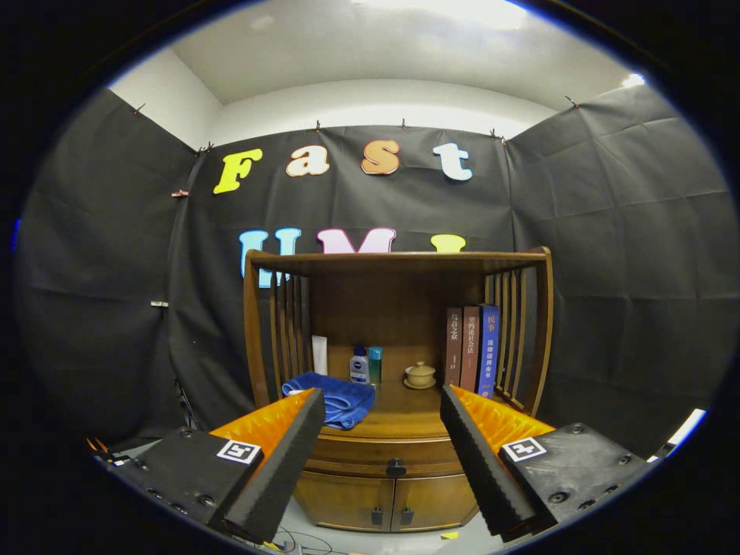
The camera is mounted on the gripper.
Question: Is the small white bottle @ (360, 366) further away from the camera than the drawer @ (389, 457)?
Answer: yes

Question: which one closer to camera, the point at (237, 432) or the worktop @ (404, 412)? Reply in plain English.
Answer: Out of the point at (237, 432) and the worktop @ (404, 412), closest to the camera is the point at (237, 432).

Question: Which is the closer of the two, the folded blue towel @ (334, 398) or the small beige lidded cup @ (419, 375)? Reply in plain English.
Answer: In the comparison between the folded blue towel @ (334, 398) and the small beige lidded cup @ (419, 375), the closer to the camera is the folded blue towel.

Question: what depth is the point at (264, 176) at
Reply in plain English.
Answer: The point at (264, 176) sits 1172 mm from the camera.

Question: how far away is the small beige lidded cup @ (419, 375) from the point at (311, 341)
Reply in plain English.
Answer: Between the point at (311, 341) and the small beige lidded cup @ (419, 375), the distance is 327 mm.

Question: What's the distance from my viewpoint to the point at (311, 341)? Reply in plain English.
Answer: In camera coordinates, the point at (311, 341) has a depth of 706 mm.

